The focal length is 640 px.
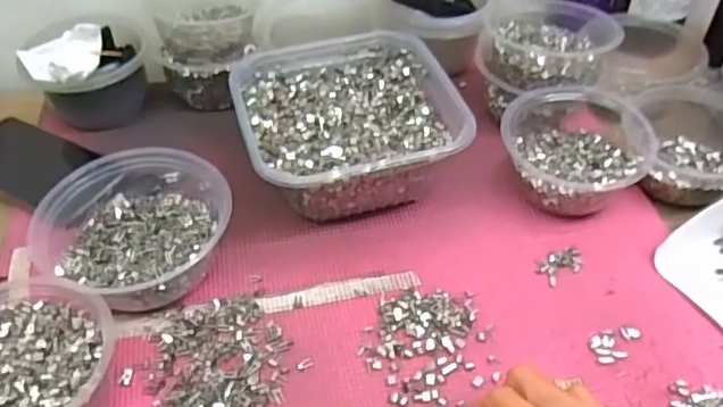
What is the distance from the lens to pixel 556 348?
439mm

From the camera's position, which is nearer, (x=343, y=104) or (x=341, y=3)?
(x=343, y=104)

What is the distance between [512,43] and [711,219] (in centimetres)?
21.4

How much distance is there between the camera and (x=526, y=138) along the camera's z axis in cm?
54.9

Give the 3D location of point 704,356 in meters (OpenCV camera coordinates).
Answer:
(0.232, 0.104, 0.433)

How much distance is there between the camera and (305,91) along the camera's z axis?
56.0 centimetres

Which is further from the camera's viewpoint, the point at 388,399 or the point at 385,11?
the point at 385,11

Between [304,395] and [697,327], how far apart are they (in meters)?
0.278

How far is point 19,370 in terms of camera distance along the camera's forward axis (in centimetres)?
37.4

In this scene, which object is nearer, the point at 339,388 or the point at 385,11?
the point at 339,388

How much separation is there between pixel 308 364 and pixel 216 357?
6.3 cm

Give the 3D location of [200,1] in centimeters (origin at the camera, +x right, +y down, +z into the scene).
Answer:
(-15.9, -19.9, 63.1)

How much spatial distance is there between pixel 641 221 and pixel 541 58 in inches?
6.20

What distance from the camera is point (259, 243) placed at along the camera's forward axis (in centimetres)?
50.6

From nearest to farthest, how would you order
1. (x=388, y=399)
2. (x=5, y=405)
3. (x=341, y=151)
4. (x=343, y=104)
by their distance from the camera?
(x=5, y=405), (x=388, y=399), (x=341, y=151), (x=343, y=104)

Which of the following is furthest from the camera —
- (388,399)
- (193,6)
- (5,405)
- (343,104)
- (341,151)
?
(193,6)

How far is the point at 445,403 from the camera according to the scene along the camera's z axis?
412 millimetres

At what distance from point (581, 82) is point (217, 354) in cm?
36.8

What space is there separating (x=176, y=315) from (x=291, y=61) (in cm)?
24.7

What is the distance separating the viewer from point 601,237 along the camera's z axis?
0.506 m

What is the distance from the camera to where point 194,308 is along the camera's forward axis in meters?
0.460

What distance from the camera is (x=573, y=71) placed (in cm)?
54.4

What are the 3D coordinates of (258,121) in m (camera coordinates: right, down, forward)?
(-0.083, -0.067, 0.516)
